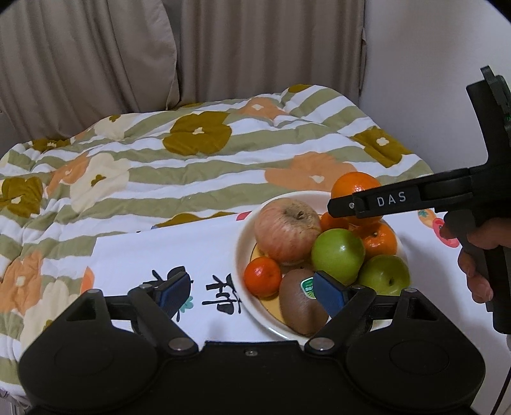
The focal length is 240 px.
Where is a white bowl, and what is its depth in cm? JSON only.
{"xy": [316, 199], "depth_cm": 30.0}
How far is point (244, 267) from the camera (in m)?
0.24
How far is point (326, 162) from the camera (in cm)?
68.1
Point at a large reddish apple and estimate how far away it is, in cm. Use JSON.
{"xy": [286, 226], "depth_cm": 21.9}
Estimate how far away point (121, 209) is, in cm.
60.0
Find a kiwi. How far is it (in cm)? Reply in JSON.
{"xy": [304, 314], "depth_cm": 19.1}
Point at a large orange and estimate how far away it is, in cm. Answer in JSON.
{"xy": [352, 182], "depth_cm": 21.2}
